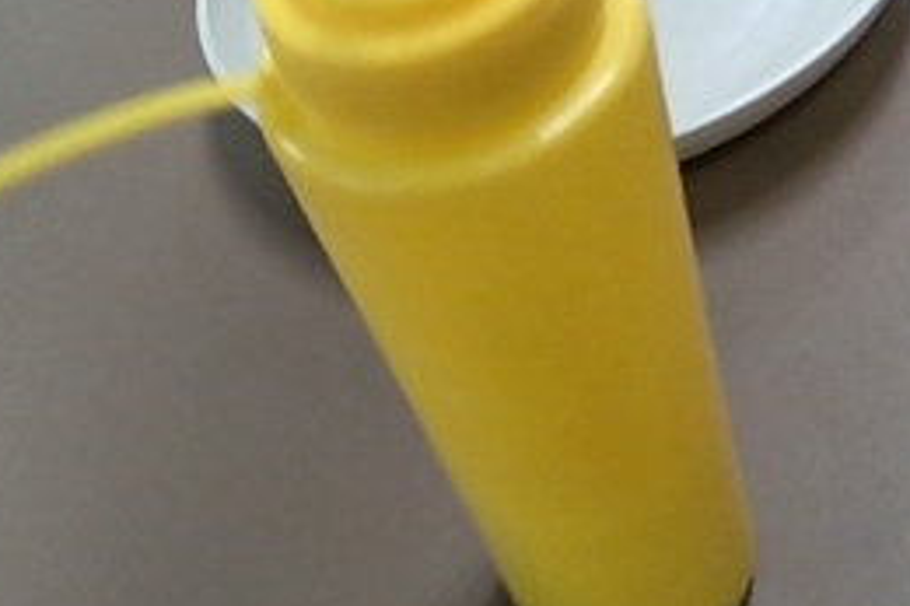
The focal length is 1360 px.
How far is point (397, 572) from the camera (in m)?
0.268
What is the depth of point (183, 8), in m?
0.411
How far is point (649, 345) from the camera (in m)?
0.179
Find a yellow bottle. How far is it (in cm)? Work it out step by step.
Pixel: (512, 299)
Edge pixels: (328, 251), (660, 70)
Span in pixels = √((660 − 328)² + (251 − 70)²) = 378 px
Physical span ≈ 4.6 cm
Depth = focal length × physical span ÷ span in pixels = 1360 × 4.6 ÷ 378 = 16.6 cm
